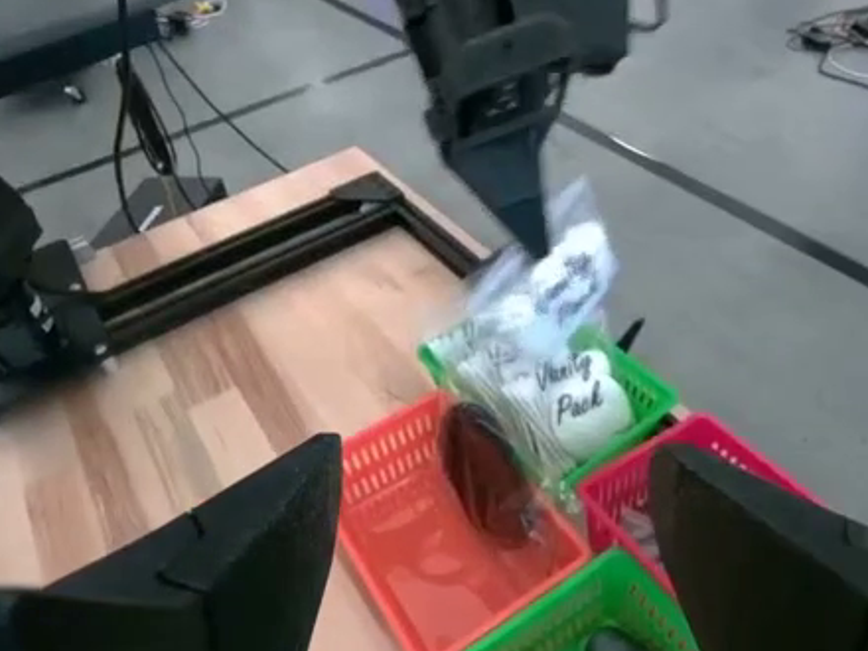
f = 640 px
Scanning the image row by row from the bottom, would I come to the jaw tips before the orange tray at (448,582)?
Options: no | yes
no
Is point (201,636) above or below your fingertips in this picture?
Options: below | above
below
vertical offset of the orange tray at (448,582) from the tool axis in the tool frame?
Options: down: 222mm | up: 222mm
down: 222mm
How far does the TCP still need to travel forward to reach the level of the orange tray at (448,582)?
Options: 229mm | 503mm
229mm
